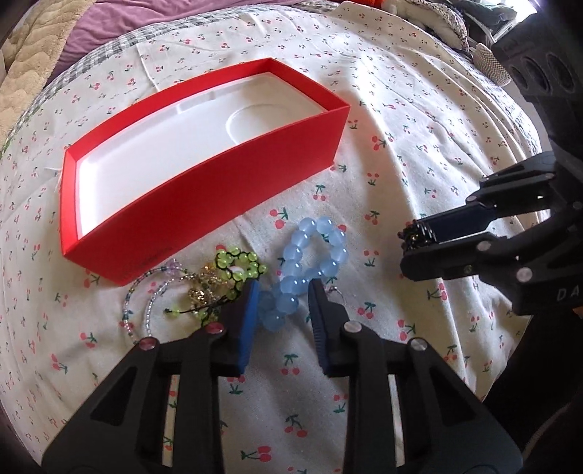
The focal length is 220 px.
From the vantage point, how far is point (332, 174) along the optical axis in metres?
0.16

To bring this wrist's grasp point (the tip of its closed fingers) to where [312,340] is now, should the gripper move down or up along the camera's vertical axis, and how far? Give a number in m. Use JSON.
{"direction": "down", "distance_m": 0.027}

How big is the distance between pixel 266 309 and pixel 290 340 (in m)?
0.02

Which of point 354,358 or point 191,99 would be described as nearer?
point 354,358

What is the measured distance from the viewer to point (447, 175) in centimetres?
17.4

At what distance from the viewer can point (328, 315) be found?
8.3 centimetres

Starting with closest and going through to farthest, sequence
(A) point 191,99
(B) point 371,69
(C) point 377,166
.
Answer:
(A) point 191,99 < (C) point 377,166 < (B) point 371,69

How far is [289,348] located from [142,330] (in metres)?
0.09

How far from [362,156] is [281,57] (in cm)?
20.1

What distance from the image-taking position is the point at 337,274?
0.441 feet

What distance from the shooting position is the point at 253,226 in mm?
142

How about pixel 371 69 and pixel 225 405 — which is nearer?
pixel 225 405

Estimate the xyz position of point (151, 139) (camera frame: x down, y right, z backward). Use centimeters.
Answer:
(-6.0, -8.7, -12.3)

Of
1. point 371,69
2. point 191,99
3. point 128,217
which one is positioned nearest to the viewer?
point 128,217

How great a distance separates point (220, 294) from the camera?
0.12 m

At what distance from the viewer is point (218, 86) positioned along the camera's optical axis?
0.467 feet

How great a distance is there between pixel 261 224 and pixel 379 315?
0.09 metres

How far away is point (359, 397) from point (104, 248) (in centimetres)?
12.0

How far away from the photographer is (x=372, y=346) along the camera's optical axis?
0.205 feet

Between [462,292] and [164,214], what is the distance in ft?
0.66

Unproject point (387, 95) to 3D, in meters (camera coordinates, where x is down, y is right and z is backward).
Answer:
(-0.177, 0.140, -0.234)

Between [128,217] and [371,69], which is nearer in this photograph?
[128,217]

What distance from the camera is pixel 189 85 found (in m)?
0.13

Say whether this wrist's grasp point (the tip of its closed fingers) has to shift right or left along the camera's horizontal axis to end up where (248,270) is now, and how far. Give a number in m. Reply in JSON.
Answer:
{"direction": "left", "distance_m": 0.019}

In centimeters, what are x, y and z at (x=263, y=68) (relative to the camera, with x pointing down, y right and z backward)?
(-13.4, -1.5, -15.1)

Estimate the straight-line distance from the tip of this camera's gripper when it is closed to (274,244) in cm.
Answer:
2.8

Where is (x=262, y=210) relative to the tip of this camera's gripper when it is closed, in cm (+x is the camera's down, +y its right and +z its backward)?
(-4.7, -1.3, -1.6)
